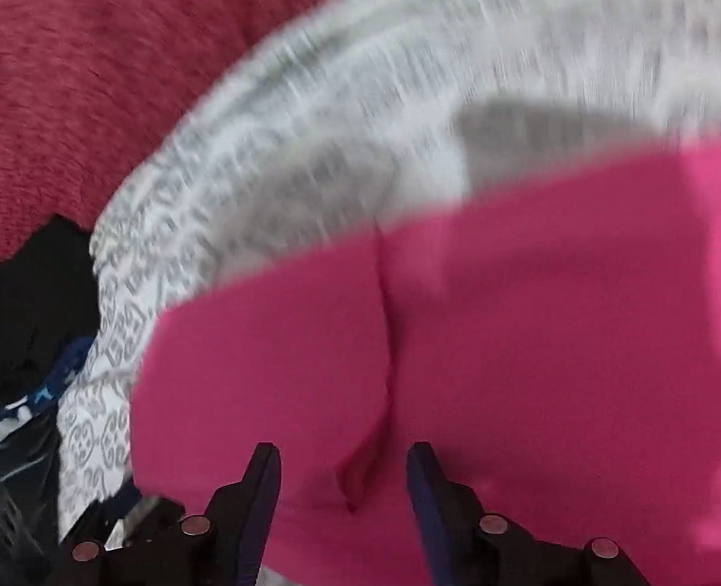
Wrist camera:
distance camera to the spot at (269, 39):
10 in
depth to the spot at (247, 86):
10 in
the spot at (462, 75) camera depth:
7 in
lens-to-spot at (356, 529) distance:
5 in
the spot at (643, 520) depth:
3 in
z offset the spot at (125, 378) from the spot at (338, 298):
6 in
